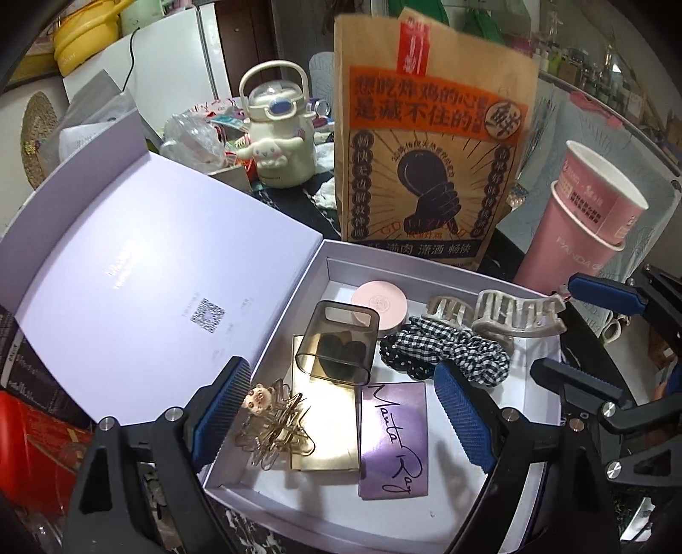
Q1. Next: the spot at x=477, y=275 or the spot at x=294, y=87, which is closer to the camera?
A1. spot at x=477, y=275

Q2. In this picture, how far from the camera is the spot at x=448, y=382 in centimetres?
A2. 9.7

Q3. Say whether the spot at x=415, y=353 sits closer to the lens than the spot at x=324, y=126 does. (yes/no)
A3. yes

Q4. Please tell me whether the spot at x=492, y=165 or the spot at x=346, y=270 is farther from the camera.
A4. spot at x=346, y=270

Q5. Not the pixel distance, the real one: how far is the spot at x=492, y=165 from the spot at x=477, y=275 in centimetres?
A5. 9.3

Q6. Measure how far the spot at x=415, y=353 and the spot at x=324, y=126 are from each other. Report lengths in centimetres.
A6. 52.2

